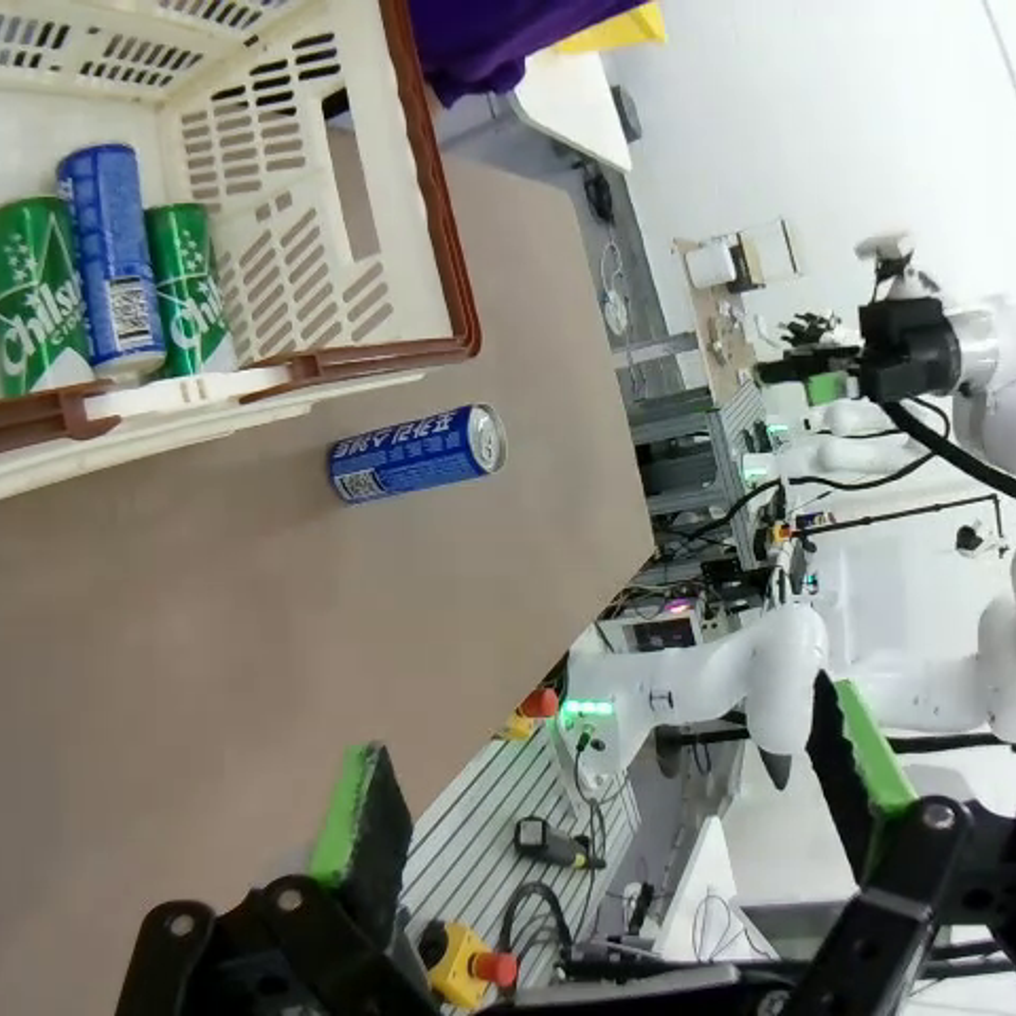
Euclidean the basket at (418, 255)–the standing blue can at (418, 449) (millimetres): 181
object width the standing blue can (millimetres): 51
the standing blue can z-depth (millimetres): 536
